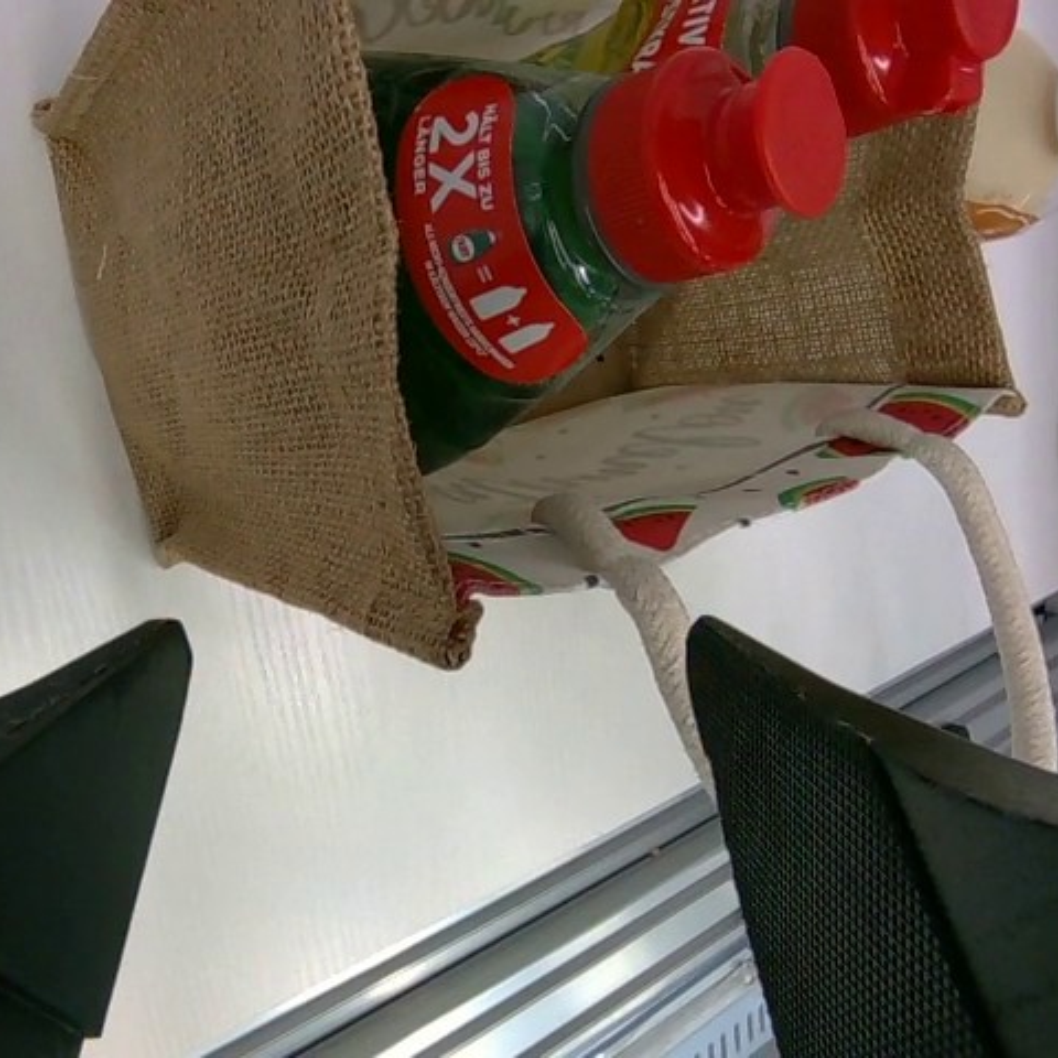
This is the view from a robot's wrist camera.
How wide should I open the fingers to get around the red cap seen at (699, 148)? Round it. About 3 cm across.
Find the depth of the canvas bag seen at (208, 126). Round it. About 17 cm from the camera.
Is the cream loop handle seen at (576, 519) or the red cap seen at (699, 148) the nearer one? The red cap is nearer the lens.
